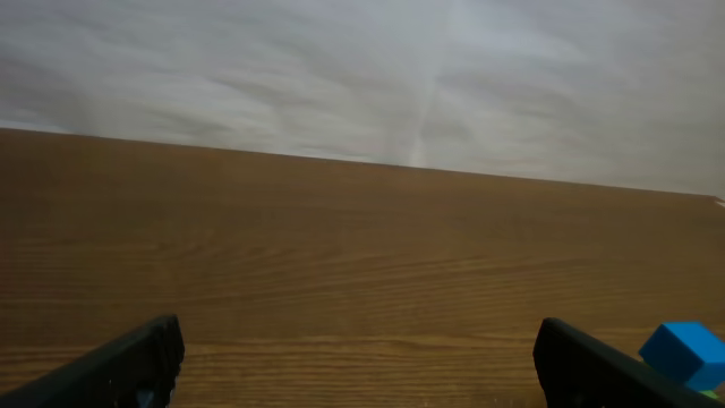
[request] Left or right of the gripper: the blue cube?
[reply] right
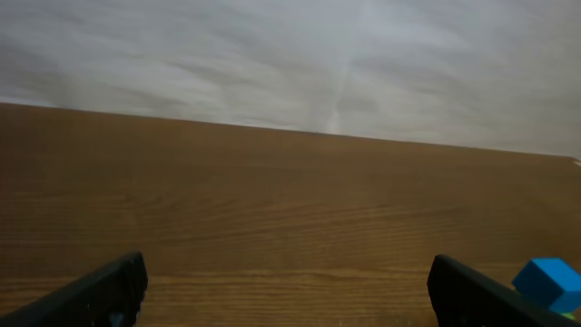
[request] Left or right of the gripper: the blue cube?
[reply] right
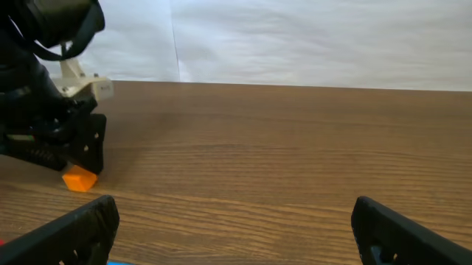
[request] Left or right of the gripper: the small orange cube?
[reply] left
